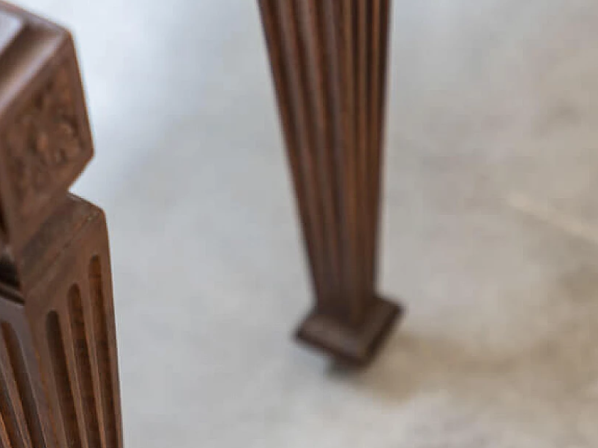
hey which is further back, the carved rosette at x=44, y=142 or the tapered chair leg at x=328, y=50 tapered chair leg
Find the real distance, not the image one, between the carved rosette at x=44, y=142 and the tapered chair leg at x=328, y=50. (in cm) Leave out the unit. 28
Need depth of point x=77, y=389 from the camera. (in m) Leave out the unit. 1.05
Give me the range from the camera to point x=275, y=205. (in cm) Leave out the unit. 149
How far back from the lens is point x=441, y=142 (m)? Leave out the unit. 1.51
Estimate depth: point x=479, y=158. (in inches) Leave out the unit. 59
